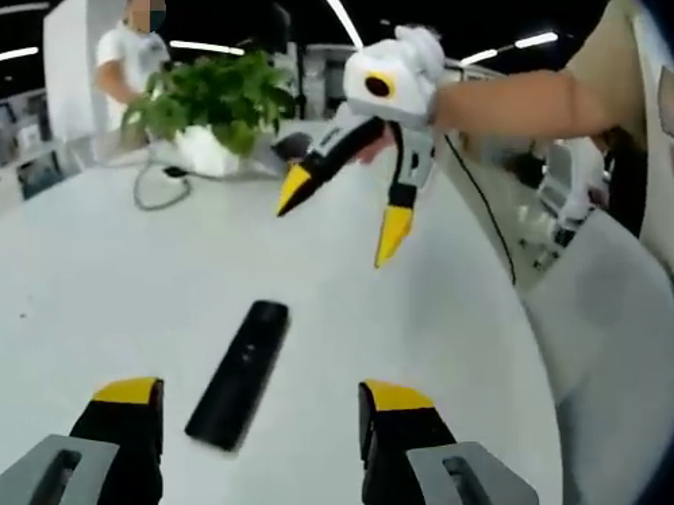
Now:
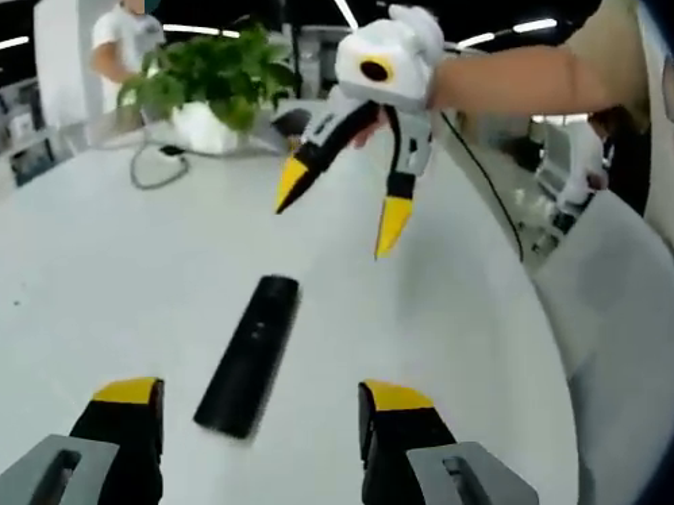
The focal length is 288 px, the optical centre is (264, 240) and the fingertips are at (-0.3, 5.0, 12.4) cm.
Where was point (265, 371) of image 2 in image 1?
[254, 388]
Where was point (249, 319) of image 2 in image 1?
[240, 341]
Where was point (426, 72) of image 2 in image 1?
[428, 89]
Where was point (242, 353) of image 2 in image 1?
[233, 372]
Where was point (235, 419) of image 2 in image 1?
[224, 432]
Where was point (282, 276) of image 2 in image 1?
[275, 302]
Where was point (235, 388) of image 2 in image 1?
[226, 404]
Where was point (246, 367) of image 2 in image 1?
[236, 385]
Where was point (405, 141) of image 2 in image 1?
[408, 153]
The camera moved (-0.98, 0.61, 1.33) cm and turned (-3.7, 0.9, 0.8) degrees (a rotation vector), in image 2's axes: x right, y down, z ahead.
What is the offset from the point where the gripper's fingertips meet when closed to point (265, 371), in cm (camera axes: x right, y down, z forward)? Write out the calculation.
Same point in image 1: (254, 388)
Lens distortion: too large to triangulate
Estimated depth ≈ 18.9 cm
Right of the camera ≈ 0.0 cm
Down from the camera ≈ 9.4 cm
From the fingertips = (right, down, depth) - fingertips = (0.0, 9.4, 18.9) - (-0.3, 5.0, 12.4) = (0.3, 4.4, 6.5) cm
Would closing now pinch that exact spot? no
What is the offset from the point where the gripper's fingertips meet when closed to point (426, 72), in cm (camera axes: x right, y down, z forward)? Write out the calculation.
Same point in image 1: (428, 89)
Lens distortion: too large to triangulate
Estimated depth ≈ 17.0 cm
Right of the camera ≈ 12.6 cm
Down from the camera ≈ -13.2 cm
From the fingertips = (right, down, depth) - fingertips = (12.6, -13.2, 17.0) - (-0.3, 5.0, 12.4) = (12.9, -18.2, 4.6) cm
Would closing now pinch that exact spot? no
